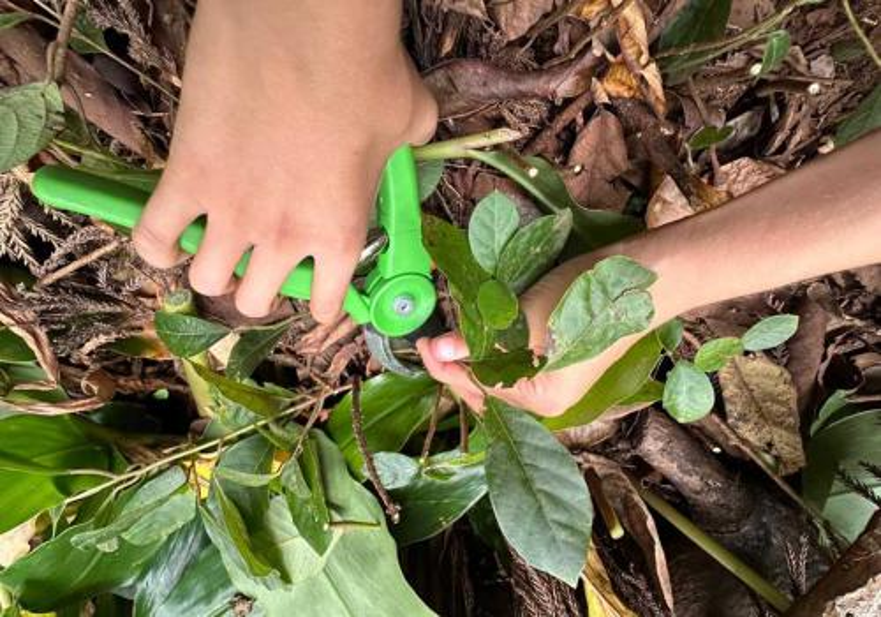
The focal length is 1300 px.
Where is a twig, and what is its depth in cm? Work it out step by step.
Location: (369, 455)
Edges: (355, 378), (393, 522)
Size in pixels = √((393 - 355)² + (522 - 378)²) = 149 px
True size ≈ 6.2 cm
Depth = focal length · true size / size in pixels = 1300 · 6.2 / 149 = 54.1 cm
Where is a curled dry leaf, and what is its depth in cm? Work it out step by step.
Location: (504, 83)
Edges: (430, 89), (592, 74)
Size in pixels = √((592 - 430)² + (89 - 74)²) = 163 px
True size ≈ 6.8 cm
Depth = focal length · true size / size in pixels = 1300 · 6.8 / 163 = 54.2 cm
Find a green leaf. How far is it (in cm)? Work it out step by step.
Location: (538, 494)
Edges: (496, 401), (575, 584)
Size in pixels = √((575 - 496)² + (584 - 401)²) = 199 px
True size ≈ 7.7 cm
Depth = focal length · true size / size in pixels = 1300 · 7.7 / 199 = 50.3 cm
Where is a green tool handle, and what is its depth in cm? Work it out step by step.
Location: (131, 212)
Edges: (36, 173), (367, 311)
Size in pixels = √((367 - 36)² + (311 - 173)²) = 359 px
True size ≈ 12.7 cm
Depth = focal length · true size / size in pixels = 1300 · 12.7 / 359 = 46.0 cm
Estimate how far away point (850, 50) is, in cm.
57.4
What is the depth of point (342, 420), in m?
0.607
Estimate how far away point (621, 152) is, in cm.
57.6
